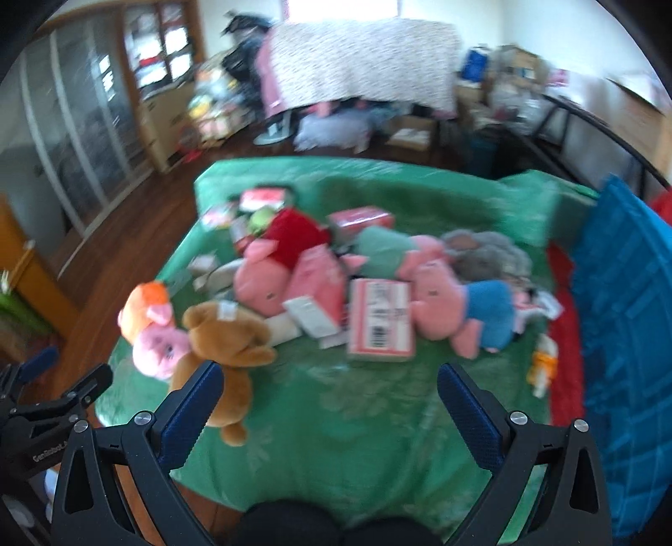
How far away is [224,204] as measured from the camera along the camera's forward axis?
2.054 feet

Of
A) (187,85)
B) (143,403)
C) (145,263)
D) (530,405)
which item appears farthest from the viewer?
(187,85)

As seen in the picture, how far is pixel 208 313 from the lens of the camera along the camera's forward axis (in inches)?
11.16

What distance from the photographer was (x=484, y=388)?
0.323m

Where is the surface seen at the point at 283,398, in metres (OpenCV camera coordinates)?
(-0.070, 0.162, 0.345)

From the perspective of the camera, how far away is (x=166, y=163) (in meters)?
1.917

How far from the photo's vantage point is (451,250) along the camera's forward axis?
406 millimetres

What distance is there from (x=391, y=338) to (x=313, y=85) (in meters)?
1.896

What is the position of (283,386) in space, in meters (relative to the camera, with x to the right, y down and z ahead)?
(-0.070, 0.147, 0.355)

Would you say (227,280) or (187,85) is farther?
(187,85)

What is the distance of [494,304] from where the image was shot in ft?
1.053

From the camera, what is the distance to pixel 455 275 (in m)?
0.403

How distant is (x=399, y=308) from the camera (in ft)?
1.171

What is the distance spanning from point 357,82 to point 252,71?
0.930 meters

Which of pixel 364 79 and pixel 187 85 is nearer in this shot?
pixel 364 79

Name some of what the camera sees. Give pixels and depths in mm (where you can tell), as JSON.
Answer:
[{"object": "blue crate", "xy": [622, 294]}, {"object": "barcode", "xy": [378, 338], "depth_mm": 336}]

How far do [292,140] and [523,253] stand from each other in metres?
2.290

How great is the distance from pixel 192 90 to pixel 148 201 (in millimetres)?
1346
